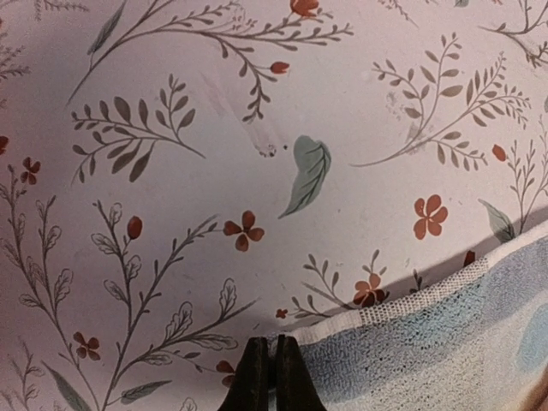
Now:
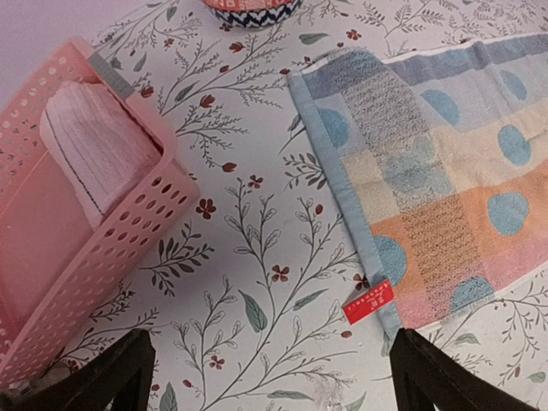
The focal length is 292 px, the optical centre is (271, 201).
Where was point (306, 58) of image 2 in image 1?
out of view
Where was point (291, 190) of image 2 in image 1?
[83, 186]
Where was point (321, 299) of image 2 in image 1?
[162, 394]
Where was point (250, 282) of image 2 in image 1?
[51, 353]
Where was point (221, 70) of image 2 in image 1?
out of view
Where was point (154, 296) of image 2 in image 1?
out of view
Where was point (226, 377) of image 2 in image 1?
out of view
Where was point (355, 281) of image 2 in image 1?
[222, 373]
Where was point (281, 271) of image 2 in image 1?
[87, 343]
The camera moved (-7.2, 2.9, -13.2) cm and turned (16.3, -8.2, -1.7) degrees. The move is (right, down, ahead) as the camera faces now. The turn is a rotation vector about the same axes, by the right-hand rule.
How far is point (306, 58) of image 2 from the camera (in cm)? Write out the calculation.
In image 1: out of view, so can't triangulate
Depth by eye ≈ 26.7 cm
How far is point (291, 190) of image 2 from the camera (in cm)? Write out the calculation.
In image 1: (83, 186)
Lens distortion: too large to triangulate
Depth by eye ≈ 23.2 cm
